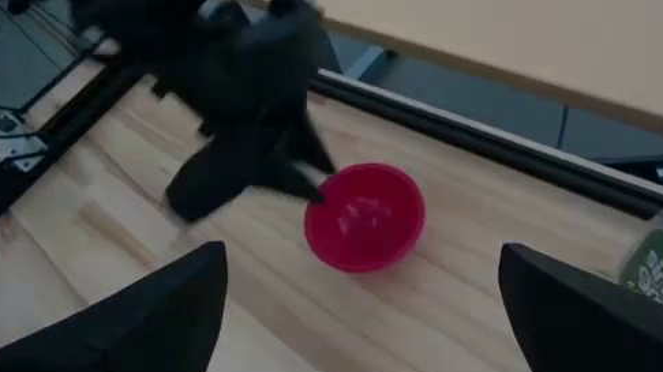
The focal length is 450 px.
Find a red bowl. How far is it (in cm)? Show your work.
Position in the image: (364, 226)
Edges: (306, 218), (423, 218)
Size in the image = 423 - 306 = 117 px
True size: about 11.4 cm
Depth = focal length * true size / size in the image = 450 * 11.4 / 117 = 43.8 cm
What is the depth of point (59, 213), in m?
0.632
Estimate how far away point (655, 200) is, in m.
0.380
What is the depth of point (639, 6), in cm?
46.9
